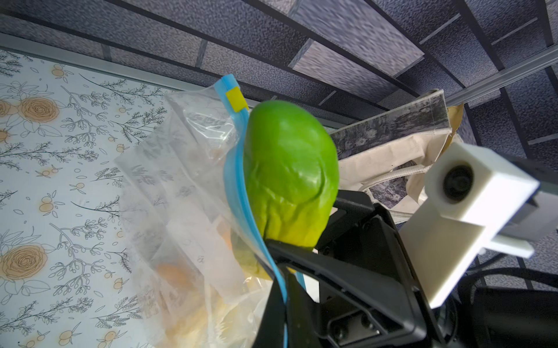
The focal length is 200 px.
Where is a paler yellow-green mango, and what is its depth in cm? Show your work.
Pixel: (291, 218)
Endpoints: (282, 241), (298, 106)
Span in pixels = sqrt((298 - 282)^2 + (241 - 106)^2) = 136 px
True span: about 6.8 cm
Depth = focal length * true span / span in pixels = 200 * 6.8 / 136 = 10.0 cm
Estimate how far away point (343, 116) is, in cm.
70.6
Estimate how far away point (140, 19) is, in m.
0.32
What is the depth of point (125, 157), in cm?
32.3
